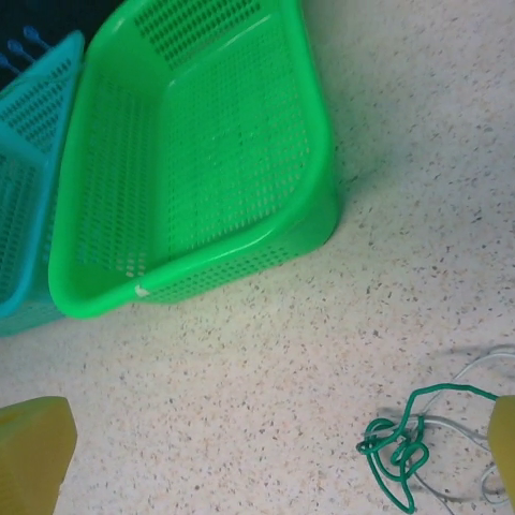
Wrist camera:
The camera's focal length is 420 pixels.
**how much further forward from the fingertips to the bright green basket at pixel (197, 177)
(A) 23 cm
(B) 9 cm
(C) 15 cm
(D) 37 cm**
D

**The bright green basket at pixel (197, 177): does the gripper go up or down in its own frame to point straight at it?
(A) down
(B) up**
A

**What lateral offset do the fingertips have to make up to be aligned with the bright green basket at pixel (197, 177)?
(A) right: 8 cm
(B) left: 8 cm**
B

